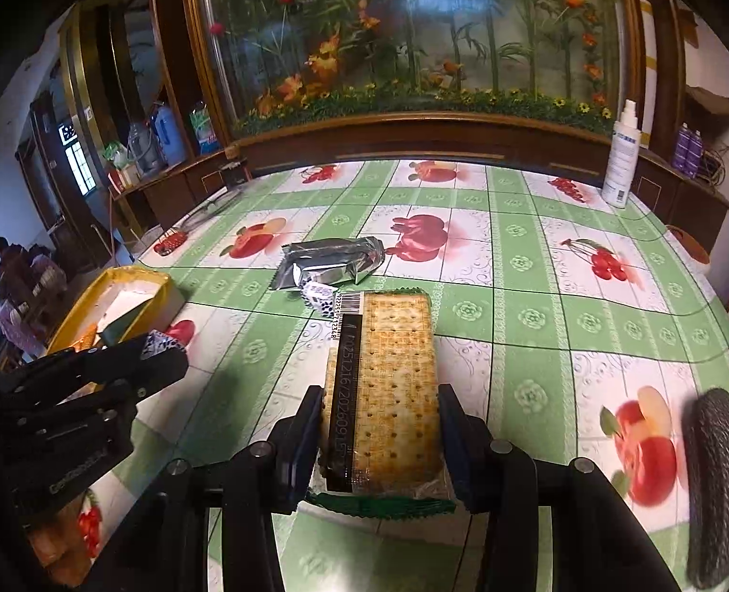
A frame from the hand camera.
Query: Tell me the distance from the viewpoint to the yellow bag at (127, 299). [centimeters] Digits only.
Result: 30.9
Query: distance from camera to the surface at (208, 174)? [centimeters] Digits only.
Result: 122.1
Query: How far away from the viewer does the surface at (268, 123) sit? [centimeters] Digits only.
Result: 111.0
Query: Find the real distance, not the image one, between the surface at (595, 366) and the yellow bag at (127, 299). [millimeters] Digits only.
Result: 517
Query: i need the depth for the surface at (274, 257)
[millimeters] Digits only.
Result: 310
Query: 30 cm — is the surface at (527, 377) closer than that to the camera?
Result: Yep
